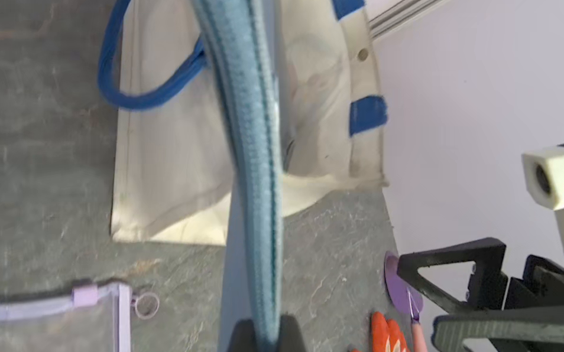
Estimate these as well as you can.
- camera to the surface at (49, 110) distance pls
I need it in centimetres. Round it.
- 38 centimeters.
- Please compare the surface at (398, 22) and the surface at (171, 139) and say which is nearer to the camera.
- The surface at (171, 139).
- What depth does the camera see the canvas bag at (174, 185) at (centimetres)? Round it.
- 34 centimeters.
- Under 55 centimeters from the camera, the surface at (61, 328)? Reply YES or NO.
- YES.
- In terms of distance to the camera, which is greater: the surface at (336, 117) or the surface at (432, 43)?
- The surface at (432, 43).
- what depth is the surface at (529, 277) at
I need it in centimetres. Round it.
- 28 centimeters.
